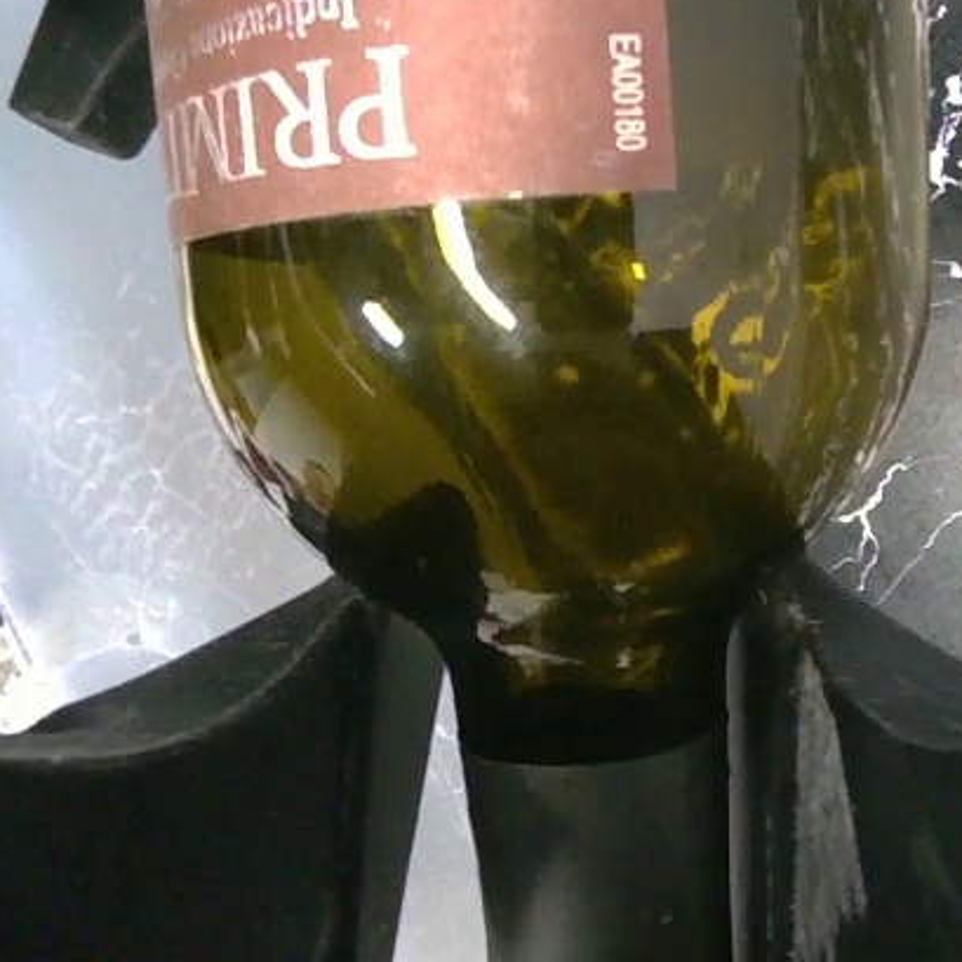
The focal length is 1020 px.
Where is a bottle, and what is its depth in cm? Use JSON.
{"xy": [542, 50], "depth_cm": 7.9}
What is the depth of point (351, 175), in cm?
8.2
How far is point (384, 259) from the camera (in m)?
0.08
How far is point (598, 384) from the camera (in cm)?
8.7
